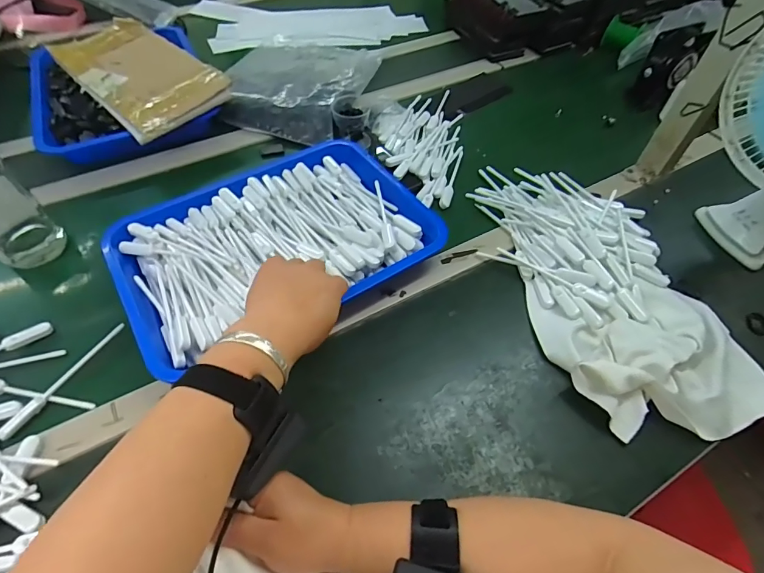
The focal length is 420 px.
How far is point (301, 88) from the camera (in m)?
0.76
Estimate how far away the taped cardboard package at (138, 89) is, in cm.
67.5
